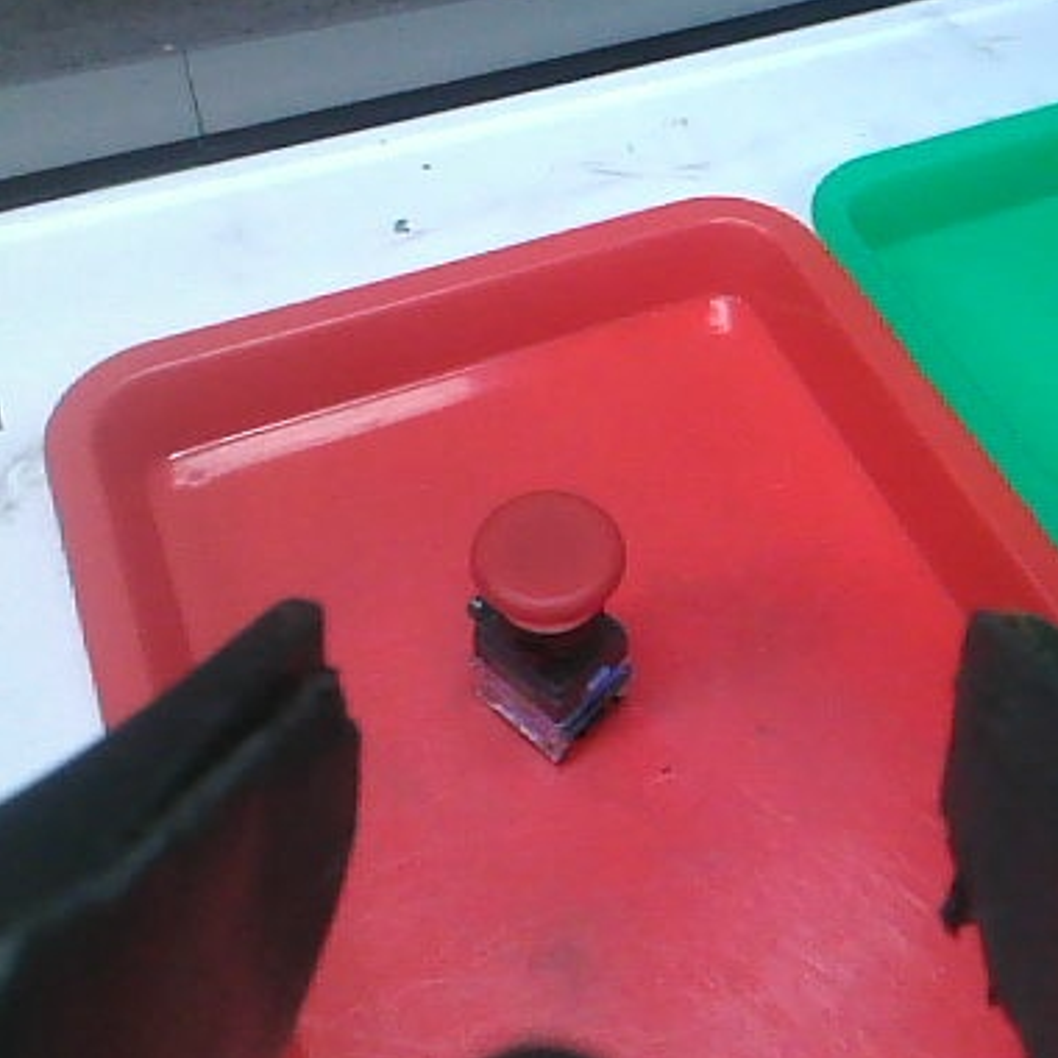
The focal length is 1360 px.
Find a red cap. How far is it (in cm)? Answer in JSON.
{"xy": [549, 555], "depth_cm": 33.5}
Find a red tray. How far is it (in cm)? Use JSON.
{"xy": [700, 903], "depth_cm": 35.7}
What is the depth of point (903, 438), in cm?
43.5
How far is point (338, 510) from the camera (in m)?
0.43
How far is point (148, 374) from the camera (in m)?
0.43
